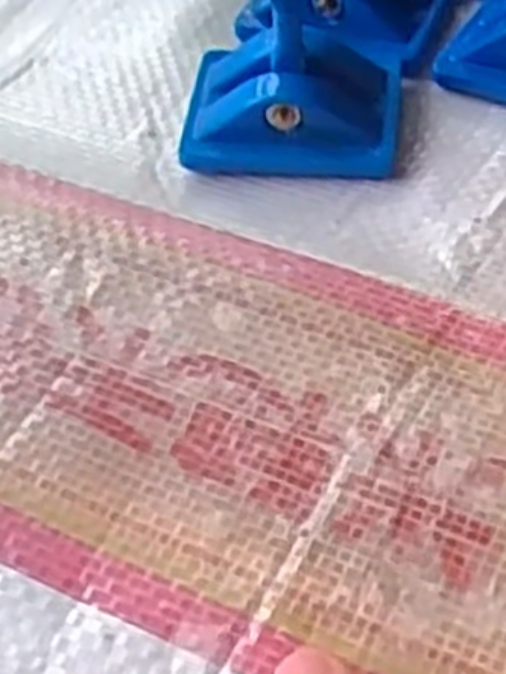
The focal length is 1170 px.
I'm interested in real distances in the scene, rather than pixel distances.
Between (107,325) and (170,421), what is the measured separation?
0.084 ft

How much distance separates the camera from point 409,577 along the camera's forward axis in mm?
178

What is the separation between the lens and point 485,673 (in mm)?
168

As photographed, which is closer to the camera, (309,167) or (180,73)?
(309,167)

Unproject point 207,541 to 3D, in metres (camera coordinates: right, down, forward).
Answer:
(-0.007, 0.031, 0.186)

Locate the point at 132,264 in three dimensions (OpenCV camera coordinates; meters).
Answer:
(-0.022, -0.014, 0.221)

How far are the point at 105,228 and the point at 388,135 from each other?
2.36 inches

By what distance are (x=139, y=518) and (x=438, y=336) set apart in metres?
0.059

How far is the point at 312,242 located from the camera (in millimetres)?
224

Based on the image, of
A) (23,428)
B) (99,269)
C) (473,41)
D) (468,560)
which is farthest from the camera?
(473,41)

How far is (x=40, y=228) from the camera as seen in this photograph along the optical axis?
0.760ft

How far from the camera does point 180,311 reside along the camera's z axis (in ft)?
0.701

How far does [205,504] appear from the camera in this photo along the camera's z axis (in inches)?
7.46

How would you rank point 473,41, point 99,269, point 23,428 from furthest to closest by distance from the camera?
point 473,41, point 99,269, point 23,428

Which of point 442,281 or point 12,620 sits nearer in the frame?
point 12,620

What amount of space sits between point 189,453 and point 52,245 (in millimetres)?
57

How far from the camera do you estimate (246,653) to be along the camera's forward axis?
0.174 meters

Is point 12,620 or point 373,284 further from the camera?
point 373,284

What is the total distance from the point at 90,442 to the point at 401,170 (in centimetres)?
8.5

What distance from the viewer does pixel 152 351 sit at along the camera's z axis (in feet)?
0.686

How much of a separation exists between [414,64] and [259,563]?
124 mm

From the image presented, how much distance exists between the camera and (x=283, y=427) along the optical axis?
7.69 inches

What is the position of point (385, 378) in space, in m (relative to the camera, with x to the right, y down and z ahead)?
(0.022, 0.007, 0.199)
